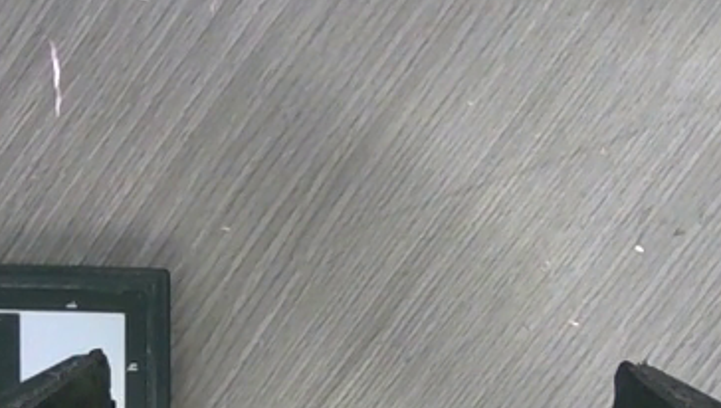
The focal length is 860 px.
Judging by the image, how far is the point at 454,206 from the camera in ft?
0.995

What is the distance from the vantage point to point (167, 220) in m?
0.307

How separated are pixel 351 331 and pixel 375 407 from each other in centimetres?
2.9

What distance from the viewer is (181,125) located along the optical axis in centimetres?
30.7

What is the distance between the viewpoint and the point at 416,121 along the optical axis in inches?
11.97

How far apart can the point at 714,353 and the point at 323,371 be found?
0.140 metres

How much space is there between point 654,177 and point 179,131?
0.552 ft

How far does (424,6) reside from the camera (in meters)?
0.304

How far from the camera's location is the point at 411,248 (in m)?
0.304

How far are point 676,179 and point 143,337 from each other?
0.192 m

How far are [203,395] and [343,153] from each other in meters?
0.101

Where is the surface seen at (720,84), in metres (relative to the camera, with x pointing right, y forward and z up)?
(0.125, 0.300, 0.041)

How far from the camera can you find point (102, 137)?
12.14 inches

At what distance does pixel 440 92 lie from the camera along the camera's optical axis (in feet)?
0.996

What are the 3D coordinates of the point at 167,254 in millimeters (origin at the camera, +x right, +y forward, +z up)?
(-69, 307, -18)

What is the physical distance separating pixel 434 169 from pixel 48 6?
0.148 meters

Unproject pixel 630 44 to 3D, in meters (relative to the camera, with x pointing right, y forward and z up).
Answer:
(0.094, 0.301, 0.055)

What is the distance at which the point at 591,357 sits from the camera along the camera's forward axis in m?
0.301
